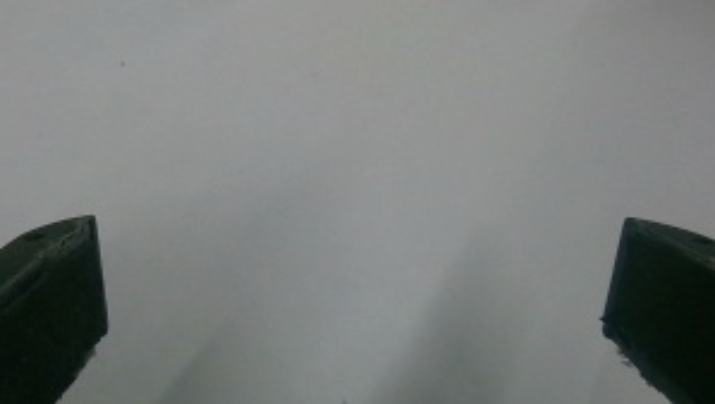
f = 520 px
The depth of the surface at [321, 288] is fourteen centimetres.
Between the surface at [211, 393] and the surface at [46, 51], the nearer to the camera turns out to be the surface at [211, 393].
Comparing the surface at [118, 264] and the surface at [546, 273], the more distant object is the surface at [546, 273].
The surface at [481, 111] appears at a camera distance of nineteen centimetres.
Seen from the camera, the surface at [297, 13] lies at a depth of twenty-one centimetres.
